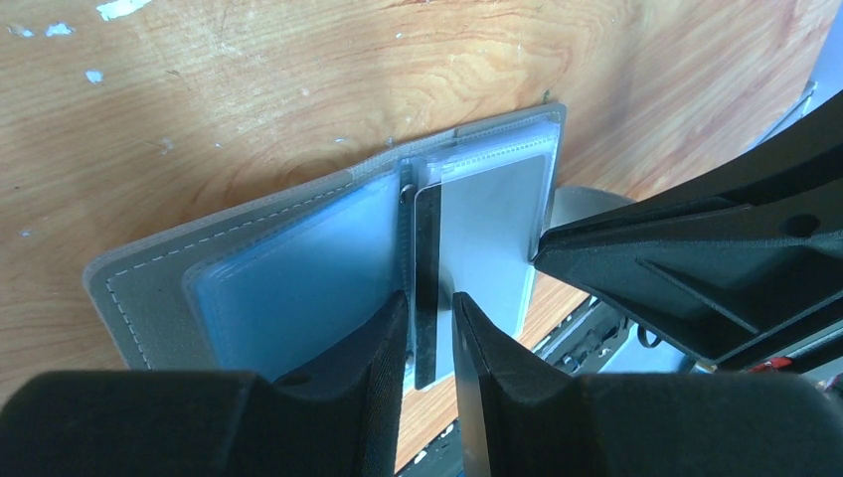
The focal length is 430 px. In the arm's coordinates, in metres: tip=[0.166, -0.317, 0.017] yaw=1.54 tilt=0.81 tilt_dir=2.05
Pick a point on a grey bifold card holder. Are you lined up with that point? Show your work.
Grey bifold card holder: at (238, 292)
Going straight down, the gripper lands at: (427, 296)
Error right in the picture ≈ -0.060 m
Error up in the picture ≈ 0.028 m
Picture right, in the arm's axes = (cos(yaw), sin(yaw)) = (cos(1.54), sin(1.54)) = (0.031, 1.000)
Picture up, in the arm's axes = (-sin(yaw), cos(yaw)) = (-1.000, 0.031)
Move = error right × picture right + error up × picture up = -0.060 × (0.031, 1.000) + 0.028 × (-1.000, 0.031) = (-0.030, -0.059) m
Target = tip + move = (0.166, -0.317) + (-0.030, -0.059) = (0.136, -0.376) m
Length of the move = √((-0.030)² + (-0.059)²) = 0.066 m
Lined up (within 0.02 m)? 0.066 ≥ 0.02, so no
